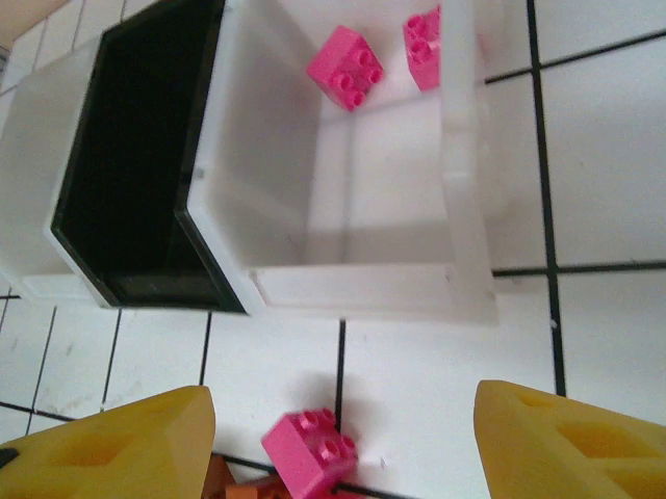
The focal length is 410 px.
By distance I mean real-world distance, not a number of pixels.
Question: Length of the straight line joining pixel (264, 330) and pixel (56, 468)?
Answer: 7.2 inches.

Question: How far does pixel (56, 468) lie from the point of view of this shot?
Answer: 2.3 inches.

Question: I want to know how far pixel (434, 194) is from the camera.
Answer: 8.1 inches.

